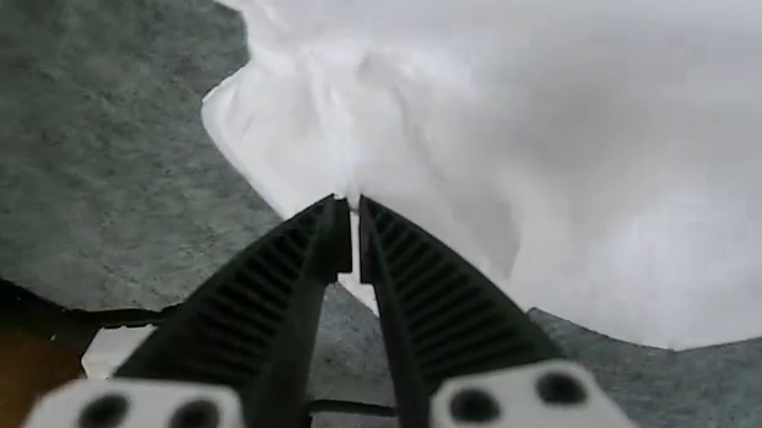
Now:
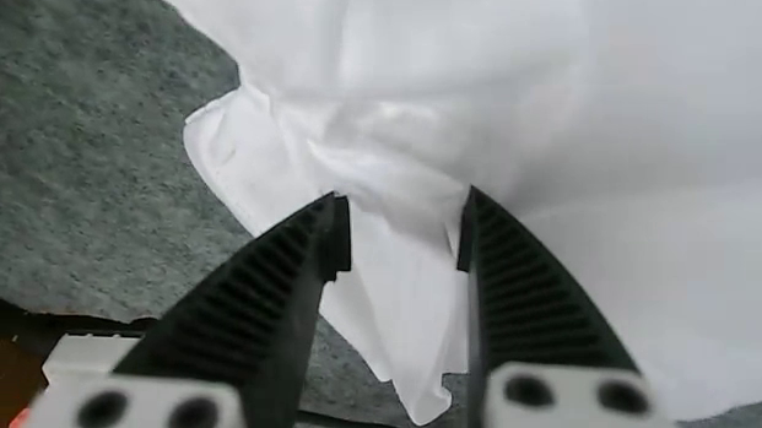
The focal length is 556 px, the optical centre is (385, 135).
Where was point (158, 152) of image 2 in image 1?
[179, 136]
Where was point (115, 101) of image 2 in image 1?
[137, 89]
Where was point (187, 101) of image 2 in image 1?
[201, 83]
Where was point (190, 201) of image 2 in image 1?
[212, 181]
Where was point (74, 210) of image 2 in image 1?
[105, 200]
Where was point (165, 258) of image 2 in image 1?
[190, 241]
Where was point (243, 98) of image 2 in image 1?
[255, 71]
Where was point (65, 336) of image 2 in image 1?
[101, 330]
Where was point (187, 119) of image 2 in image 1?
[203, 99]
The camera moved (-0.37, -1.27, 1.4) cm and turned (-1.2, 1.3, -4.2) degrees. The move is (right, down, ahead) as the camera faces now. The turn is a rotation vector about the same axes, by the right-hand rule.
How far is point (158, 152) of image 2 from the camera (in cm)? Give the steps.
In image 1: (179, 136)
Lens distortion: small
With the camera's turn undone = (179, 136) rotated by (1.2, -1.3, 4.2) degrees = (165, 109)
Disparity in y = 109 - 152 = -43 px
Pixels from centre = 109 - 135 = -26 px
Depth = (focal length * move down - pixels from centre * move ahead) / disparity = (556 * (-1.27) - (-26) * 1.4) / (-43) = (-706.12 - (-36.4)) / (-43) = -669.72 / (-43) = 15.6 cm
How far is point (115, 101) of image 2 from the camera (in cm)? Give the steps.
In image 1: (137, 89)
Lens distortion: small
With the camera's turn undone = (137, 89) rotated by (1.2, -1.3, 4.2) degrees = (126, 58)
Disparity in y = 58 - 101 = -43 px
Pixels from centre = 58 - 135 = -77 px
Depth = (focal length * move down - pixels from centre * move ahead) / disparity = (556 * (-1.27) - (-77) * 1.4) / (-43) = (-706.12 - (-107.8)) / (-43) = -598.32 / (-43) = 13.9 cm
